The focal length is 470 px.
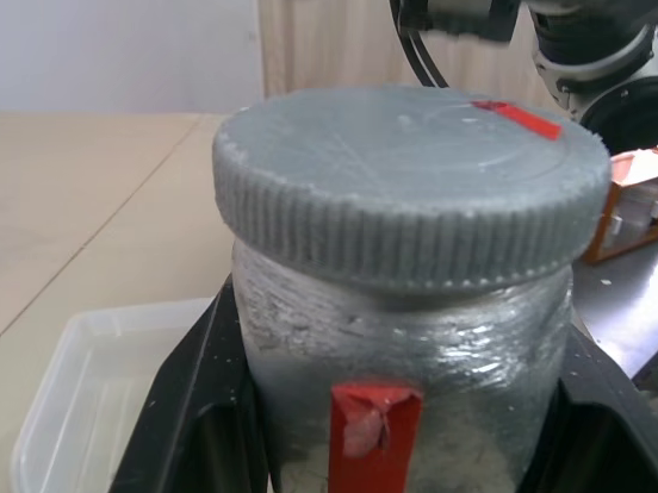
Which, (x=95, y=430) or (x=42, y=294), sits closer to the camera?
(x=95, y=430)

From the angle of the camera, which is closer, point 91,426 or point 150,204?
point 91,426

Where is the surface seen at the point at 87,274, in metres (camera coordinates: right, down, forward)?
(-0.189, 0.022, 0.368)

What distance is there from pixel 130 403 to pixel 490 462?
235 millimetres

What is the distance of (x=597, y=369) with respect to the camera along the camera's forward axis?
0.07 metres

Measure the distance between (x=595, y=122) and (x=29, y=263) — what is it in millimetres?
426

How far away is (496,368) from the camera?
5.6 cm

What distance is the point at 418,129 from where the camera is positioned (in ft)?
0.21

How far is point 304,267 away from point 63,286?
36.1 cm

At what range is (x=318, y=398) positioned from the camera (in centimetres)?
5.9

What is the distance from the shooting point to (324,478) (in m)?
0.06

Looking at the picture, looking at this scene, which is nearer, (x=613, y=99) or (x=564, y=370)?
(x=564, y=370)

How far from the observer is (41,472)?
0.693ft

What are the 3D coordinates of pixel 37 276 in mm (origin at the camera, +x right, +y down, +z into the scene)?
(-228, 24, 366)

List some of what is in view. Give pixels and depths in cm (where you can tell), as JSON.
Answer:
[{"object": "lid", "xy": [409, 182]}, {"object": "box", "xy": [93, 412], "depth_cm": 24.5}, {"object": "jar", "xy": [403, 372], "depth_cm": 5.6}]

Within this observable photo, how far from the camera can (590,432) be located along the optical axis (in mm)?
60

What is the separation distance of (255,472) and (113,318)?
9.64 inches

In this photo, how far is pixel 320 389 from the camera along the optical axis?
0.191 feet
